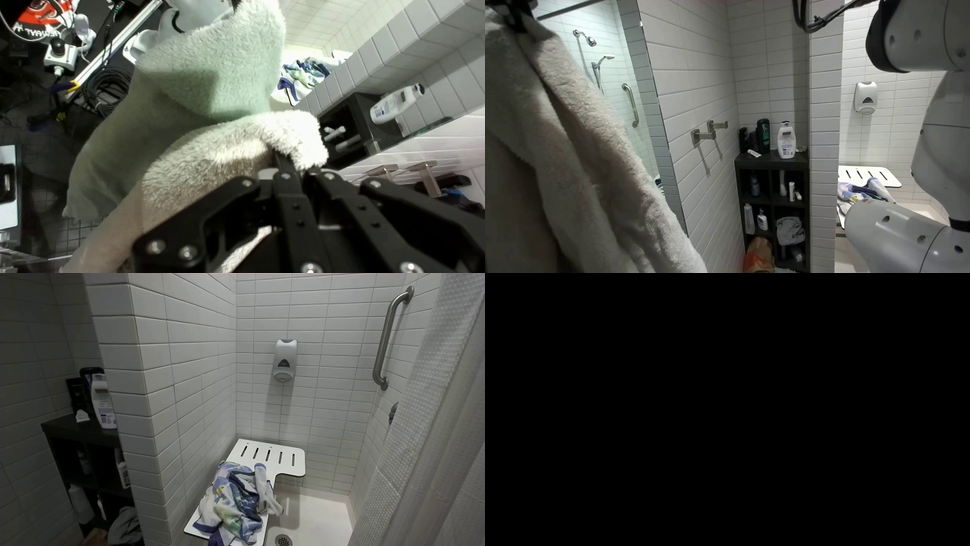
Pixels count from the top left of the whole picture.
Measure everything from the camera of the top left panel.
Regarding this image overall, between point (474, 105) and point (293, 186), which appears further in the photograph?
point (474, 105)

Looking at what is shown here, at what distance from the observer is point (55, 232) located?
1349 mm

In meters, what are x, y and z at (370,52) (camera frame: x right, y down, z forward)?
(0.516, -0.341, 1.127)

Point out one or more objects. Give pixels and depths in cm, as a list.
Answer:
- hooks (424, 170): 70.4 cm

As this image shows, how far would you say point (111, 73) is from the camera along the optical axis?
0.92 m

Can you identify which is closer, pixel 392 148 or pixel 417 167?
pixel 392 148

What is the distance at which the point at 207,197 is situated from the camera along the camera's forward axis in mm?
110

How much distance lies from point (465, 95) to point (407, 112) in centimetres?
23.1

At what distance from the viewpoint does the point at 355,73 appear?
3.938 feet

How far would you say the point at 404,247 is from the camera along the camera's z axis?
2.99 inches

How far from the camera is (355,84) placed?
1.20 meters

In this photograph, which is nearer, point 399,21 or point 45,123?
point 45,123

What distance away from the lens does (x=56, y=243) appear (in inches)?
52.40

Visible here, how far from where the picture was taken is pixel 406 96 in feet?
3.52

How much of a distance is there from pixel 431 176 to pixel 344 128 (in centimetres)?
66.4

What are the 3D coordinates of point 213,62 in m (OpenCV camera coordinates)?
(-0.017, -0.043, 0.162)

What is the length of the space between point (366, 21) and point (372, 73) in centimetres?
144.8

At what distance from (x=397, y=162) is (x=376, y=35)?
0.69 m
